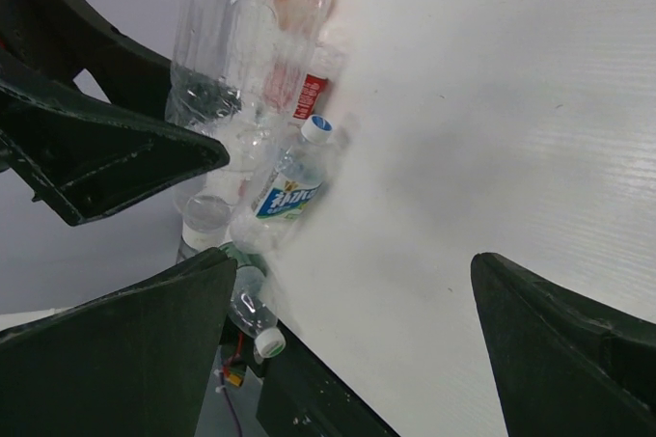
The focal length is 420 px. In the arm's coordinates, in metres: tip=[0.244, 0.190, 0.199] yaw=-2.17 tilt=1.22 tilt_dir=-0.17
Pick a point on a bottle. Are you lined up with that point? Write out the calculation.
Bottle: pixel (284, 189)
Where the gripper would land, going straight down: (573, 263)
Error right in the picture: about -0.282 m
Error up in the picture: about 0.082 m
Picture right, in the arm's axes = (cos(yaw), sin(yaw)) = (cos(-2.17), sin(-2.17)) = (-0.564, -0.826)
Picture up, in the arm's axes = (-sin(yaw), cos(yaw)) = (0.826, -0.564)
Move = error right * picture right + error up * picture up = -0.282 * (-0.564, -0.826) + 0.082 * (0.826, -0.564) = (0.227, 0.187) m
New position = tip + move = (0.244, 0.190) + (0.227, 0.187) = (0.471, 0.377) m
Length of the move = sqrt(0.227^2 + 0.187^2) = 0.294 m
Lined up (within 0.02 m)? 0.294 >= 0.02, so no
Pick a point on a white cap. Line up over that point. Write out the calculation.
White cap: pixel (317, 128)
Where the gripper would land, going straight down: (573, 263)
Error right in the picture: about -0.235 m
Error up in the picture: about 0.142 m
Picture right, in the arm's axes = (cos(yaw), sin(yaw)) = (cos(-2.17), sin(-2.17)) = (-0.564, -0.826)
Picture up, in the arm's axes = (-sin(yaw), cos(yaw)) = (0.826, -0.564)
Move = error right * picture right + error up * picture up = -0.235 * (-0.564, -0.826) + 0.142 * (0.826, -0.564) = (0.250, 0.114) m
New position = tip + move = (0.244, 0.190) + (0.250, 0.114) = (0.494, 0.304) m
Length of the move = sqrt(0.250^2 + 0.114^2) = 0.275 m
Lined up before moving (within 0.02 m)? 0.275 >= 0.02, so no
